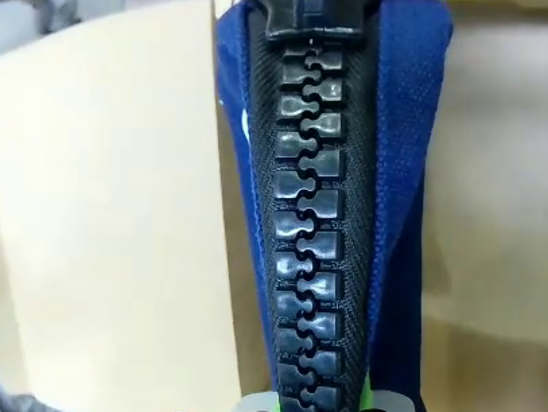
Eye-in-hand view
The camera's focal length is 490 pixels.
lens-to-pixel (490, 396) distance: 25.0 centimeters.
lens-to-pixel (252, 97) distance: 9.7 centimeters.
lens-to-pixel (76, 213) distance: 26.8 centimeters.
lens-to-pixel (164, 327) distance: 25.6 centimeters.
lens-to-pixel (117, 360) distance: 27.3 centimeters.
lens-to-pixel (46, 283) distance: 28.9 centimeters.
3D distance between pixel (164, 327) and pixel (117, 360): 4.6 centimeters.
